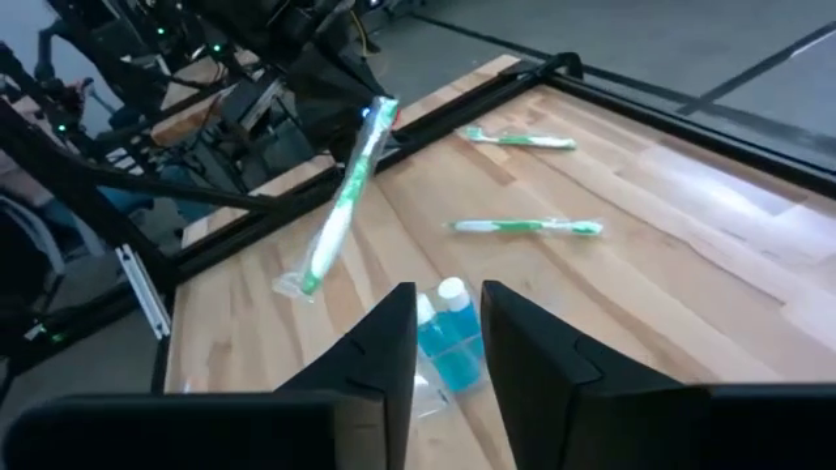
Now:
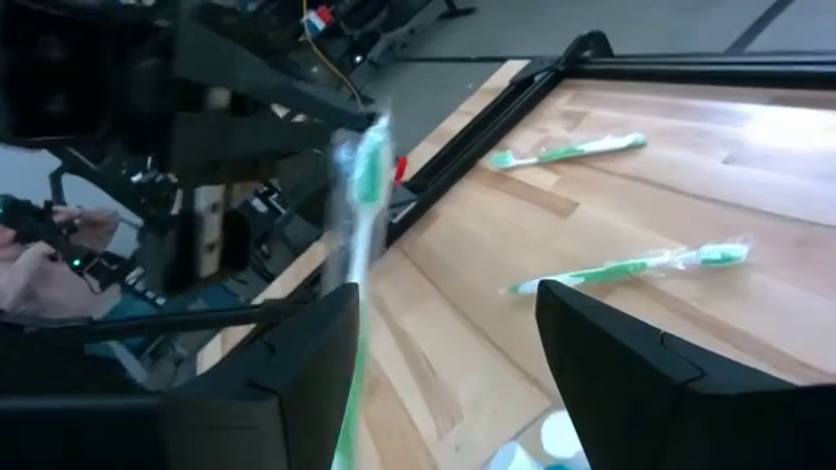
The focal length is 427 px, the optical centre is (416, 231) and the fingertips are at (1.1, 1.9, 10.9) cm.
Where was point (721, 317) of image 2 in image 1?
[571, 265]
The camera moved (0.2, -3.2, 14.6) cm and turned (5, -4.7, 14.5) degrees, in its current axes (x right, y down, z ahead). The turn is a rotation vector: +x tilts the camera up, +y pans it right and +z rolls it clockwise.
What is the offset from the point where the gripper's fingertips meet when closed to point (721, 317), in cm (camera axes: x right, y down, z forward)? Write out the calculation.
Same point in image 1: (571, 265)
Lens distortion: small
Without the rotation = (571, 265) rotated by (-5, 4.7, -14.5) degrees = (621, 258)
Parallax in x = 621 - 721 = -100 px
Pixels from centre = 621 - 416 = 205 px
Depth = (focal length * move right - pixels from centre * move ahead) / parallax = (427 * 0.2 - 205 * 14.6) / (-100) = (85.4 - 2993) / (-100) = -2907.6 / (-100) = 29.1 cm
Right of the camera: about 21.2 cm
Down from the camera: about 6.0 cm
Offset = (right, down, depth) - fingertips = (21.2, 6.0, 29.1) - (1.1, 1.9, 10.9) = (20.1, 4.1, 18.2) cm
Would closing now pinch that exact spot? no
